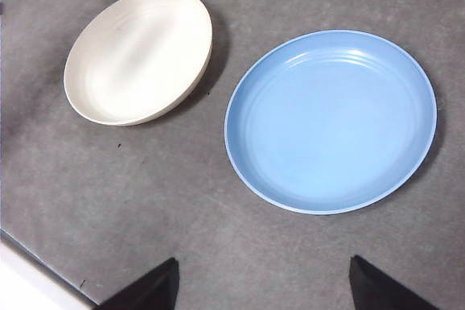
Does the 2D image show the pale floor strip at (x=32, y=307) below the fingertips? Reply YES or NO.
YES.
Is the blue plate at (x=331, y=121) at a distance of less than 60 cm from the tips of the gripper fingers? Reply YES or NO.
YES
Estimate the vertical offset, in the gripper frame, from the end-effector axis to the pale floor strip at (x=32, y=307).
190 mm down.
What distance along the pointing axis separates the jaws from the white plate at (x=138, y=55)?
393 mm forward.
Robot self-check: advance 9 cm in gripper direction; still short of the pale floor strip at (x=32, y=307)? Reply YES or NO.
YES
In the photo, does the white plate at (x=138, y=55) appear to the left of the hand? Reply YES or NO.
YES
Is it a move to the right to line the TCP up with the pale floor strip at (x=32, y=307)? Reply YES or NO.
NO
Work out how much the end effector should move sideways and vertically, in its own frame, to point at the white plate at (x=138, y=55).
161 mm left, then 53 mm up.
